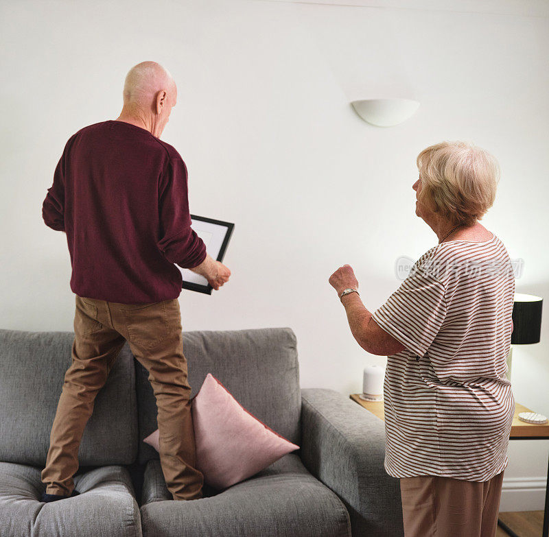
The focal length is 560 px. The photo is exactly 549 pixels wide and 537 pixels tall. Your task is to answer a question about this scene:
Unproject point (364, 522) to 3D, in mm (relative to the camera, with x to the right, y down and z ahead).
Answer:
(283, 805, 1767)

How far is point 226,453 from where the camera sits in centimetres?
194

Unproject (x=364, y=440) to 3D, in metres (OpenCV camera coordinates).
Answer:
(0.30, 0.57, 1.86)

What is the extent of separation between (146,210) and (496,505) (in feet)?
4.36

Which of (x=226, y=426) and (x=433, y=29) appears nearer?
(x=226, y=426)

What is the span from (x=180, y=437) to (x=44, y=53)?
5.39 feet

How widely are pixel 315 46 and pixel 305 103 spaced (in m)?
0.25

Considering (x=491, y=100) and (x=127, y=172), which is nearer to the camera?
(x=127, y=172)

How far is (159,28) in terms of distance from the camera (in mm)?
2363

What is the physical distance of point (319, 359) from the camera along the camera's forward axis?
262 centimetres

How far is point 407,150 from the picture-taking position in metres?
2.63

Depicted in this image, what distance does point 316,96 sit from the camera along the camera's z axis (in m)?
2.53

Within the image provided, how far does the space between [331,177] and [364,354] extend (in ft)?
2.78

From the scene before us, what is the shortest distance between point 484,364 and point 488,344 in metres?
0.05

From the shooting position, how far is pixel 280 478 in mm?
1951

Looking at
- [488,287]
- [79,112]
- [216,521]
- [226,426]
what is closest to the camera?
[488,287]

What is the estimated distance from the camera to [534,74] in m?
2.68

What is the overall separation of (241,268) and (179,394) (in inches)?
29.6

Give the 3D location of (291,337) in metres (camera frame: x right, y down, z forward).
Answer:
(0.07, 0.29, 2.33)

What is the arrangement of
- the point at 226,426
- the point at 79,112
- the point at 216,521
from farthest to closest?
1. the point at 79,112
2. the point at 226,426
3. the point at 216,521

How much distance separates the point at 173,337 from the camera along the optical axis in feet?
6.31

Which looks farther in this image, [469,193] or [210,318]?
[210,318]

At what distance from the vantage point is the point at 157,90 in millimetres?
1960
